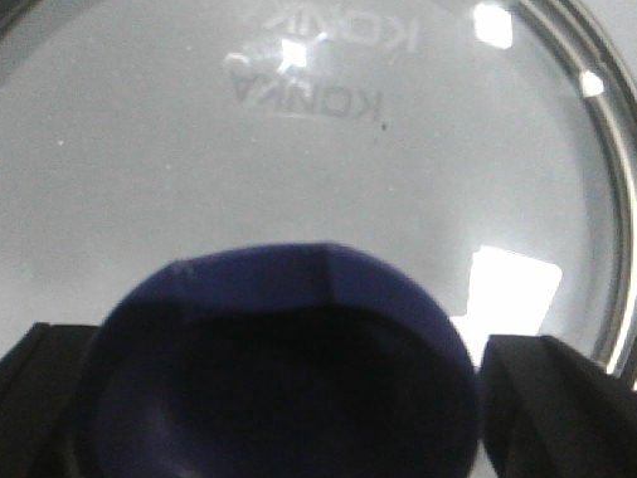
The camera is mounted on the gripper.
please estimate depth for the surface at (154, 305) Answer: The depth is 0.09 metres.
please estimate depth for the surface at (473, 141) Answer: The depth is 0.14 metres.
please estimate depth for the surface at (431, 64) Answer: The depth is 0.13 metres.
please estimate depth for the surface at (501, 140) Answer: The depth is 0.14 metres.
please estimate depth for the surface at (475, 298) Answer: The depth is 0.15 metres.
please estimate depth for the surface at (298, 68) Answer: The depth is 0.13 metres.
